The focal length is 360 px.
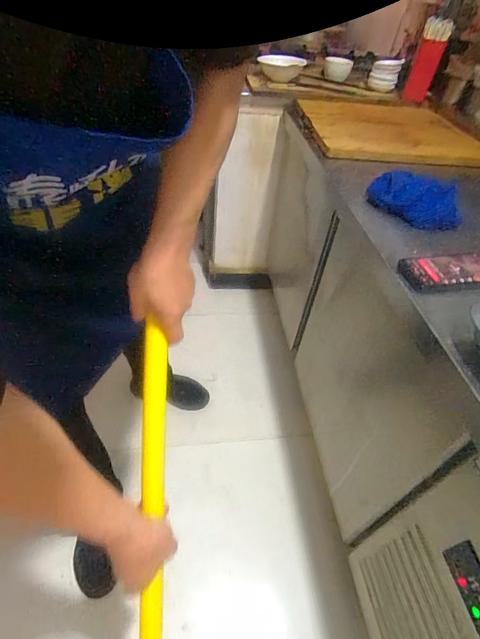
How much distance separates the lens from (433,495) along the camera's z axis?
52.9 centimetres

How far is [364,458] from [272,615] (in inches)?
20.69

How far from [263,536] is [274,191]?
120.8cm

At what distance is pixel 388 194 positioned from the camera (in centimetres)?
73.2

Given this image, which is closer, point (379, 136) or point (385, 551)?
point (385, 551)

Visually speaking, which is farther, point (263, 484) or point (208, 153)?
point (263, 484)

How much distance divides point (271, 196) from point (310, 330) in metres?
0.680

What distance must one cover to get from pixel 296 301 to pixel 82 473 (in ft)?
3.600

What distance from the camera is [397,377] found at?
1.980ft

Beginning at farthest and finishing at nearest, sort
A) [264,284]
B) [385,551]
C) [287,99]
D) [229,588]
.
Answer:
[264,284], [287,99], [229,588], [385,551]

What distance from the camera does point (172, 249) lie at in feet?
1.459

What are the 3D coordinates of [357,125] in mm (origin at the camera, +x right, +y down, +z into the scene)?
(358, -593, 1098)

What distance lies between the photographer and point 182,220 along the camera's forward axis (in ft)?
1.443

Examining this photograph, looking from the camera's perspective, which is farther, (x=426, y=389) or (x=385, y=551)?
(x=385, y=551)

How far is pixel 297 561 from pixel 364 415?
53.1 cm

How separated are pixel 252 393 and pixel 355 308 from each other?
2.208 ft

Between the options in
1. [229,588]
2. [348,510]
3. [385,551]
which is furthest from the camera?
[229,588]

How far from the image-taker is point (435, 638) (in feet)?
1.767

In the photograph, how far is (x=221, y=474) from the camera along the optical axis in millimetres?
1157

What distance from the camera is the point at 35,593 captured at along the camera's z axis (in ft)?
2.894

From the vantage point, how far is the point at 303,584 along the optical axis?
0.945m

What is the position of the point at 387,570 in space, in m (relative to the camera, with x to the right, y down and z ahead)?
(0.270, 0.461, 0.658)

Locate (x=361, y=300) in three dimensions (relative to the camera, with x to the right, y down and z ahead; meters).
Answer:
(0.243, -0.038, 0.720)
